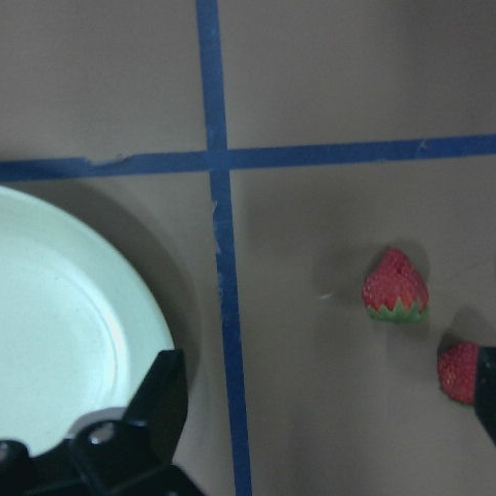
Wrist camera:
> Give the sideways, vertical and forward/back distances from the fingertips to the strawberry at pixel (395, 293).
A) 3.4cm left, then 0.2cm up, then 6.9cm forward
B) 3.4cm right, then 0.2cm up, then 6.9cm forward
B) 3.4cm right, then 0.2cm up, then 6.9cm forward
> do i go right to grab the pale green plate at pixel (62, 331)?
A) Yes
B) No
B) No
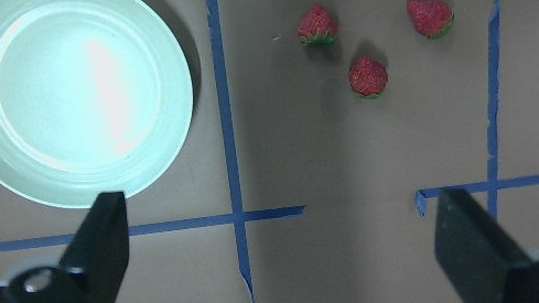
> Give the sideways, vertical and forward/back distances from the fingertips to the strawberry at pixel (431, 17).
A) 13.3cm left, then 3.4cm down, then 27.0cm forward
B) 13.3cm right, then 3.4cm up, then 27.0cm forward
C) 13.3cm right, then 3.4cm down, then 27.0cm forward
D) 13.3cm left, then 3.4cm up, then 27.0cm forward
B) 13.3cm right, then 3.4cm up, then 27.0cm forward
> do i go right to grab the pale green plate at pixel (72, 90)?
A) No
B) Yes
A) No
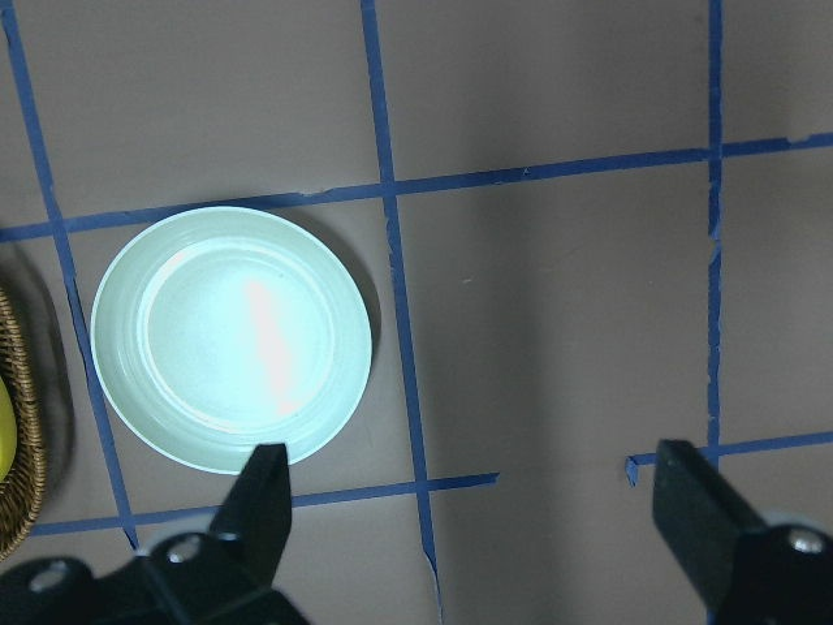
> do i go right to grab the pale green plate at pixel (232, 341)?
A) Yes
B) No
B) No
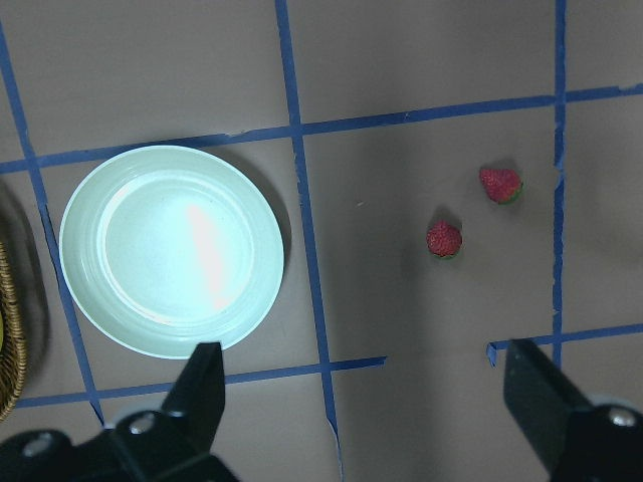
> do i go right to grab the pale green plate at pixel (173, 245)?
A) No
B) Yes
A) No
